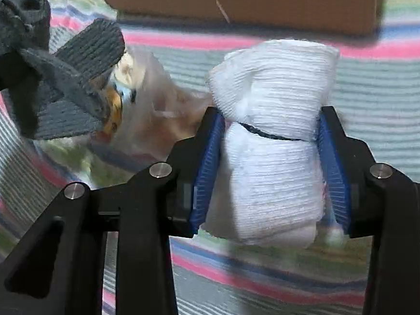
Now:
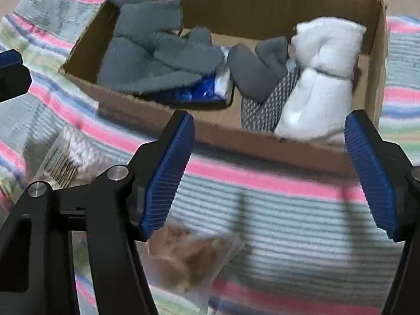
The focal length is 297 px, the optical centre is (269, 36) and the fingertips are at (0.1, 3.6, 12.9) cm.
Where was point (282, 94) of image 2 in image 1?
out of view
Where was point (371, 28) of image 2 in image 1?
out of view
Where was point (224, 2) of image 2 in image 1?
out of view
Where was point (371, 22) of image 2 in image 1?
out of view
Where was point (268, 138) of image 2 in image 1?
out of view
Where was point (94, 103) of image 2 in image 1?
[112, 14]
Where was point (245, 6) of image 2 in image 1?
out of view
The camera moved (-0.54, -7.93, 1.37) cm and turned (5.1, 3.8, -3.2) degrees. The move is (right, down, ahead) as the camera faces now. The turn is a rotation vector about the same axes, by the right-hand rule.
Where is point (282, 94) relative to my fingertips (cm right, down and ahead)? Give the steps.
In image 1: out of view, so can't triangulate
Estimated depth ~ 21.7 cm
Right of the camera = (x - centre x) * depth / focal length = (282 - 269) * 21.7 / 297 = 0.9 cm
Down from the camera = (y - centre y) * depth / focal length = (94 - 36) * 21.7 / 297 = 4.2 cm
Offset = (right, down, depth) - fingertips = (0.9, 4.2, 21.7) - (0.1, 3.6, 12.9) = (0.8, 0.6, 8.8) cm
Between the fingers? no
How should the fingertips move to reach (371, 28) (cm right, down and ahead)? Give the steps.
In image 1: out of view, so can't triangulate
Estimated depth ~ 23.3 cm
Right of the camera ~ 8.3 cm
Down from the camera ~ -0.7 cm
Offset = (right, down, depth) - fingertips = (8.3, -0.7, 23.3) - (0.1, 3.6, 12.9) = (8.2, -4.3, 10.4) cm
Between the fingers? no
